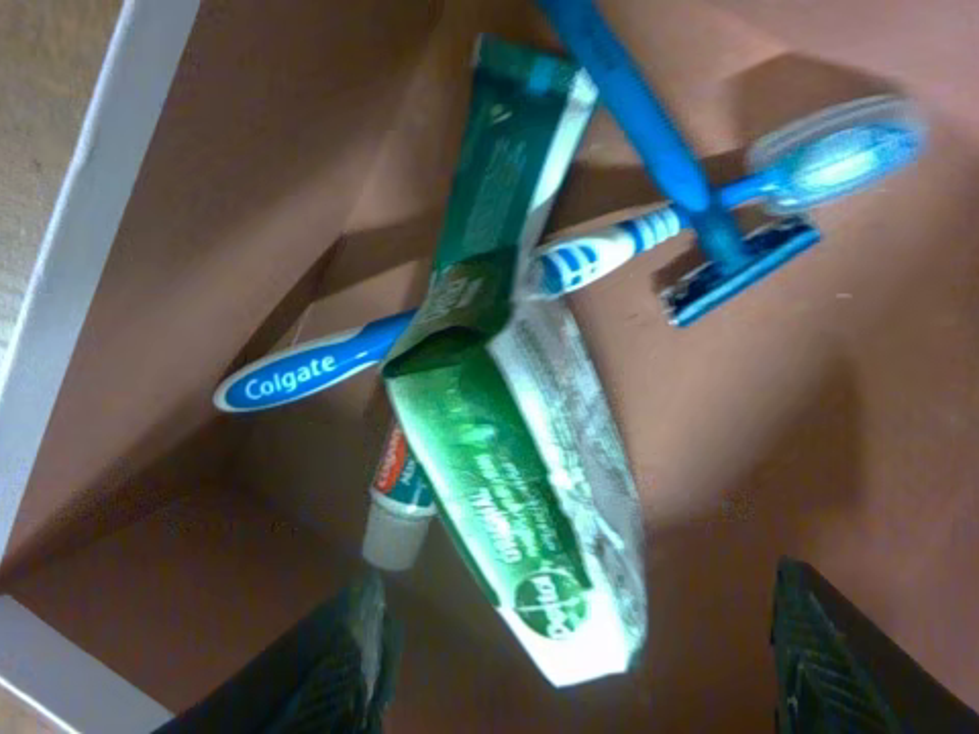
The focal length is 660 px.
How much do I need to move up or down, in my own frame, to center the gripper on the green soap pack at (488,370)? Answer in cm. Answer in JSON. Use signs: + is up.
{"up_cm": 2}
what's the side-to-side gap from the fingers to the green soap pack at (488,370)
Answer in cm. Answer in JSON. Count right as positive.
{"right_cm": -1}
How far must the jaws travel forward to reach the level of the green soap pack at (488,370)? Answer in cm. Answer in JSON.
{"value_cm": 3}
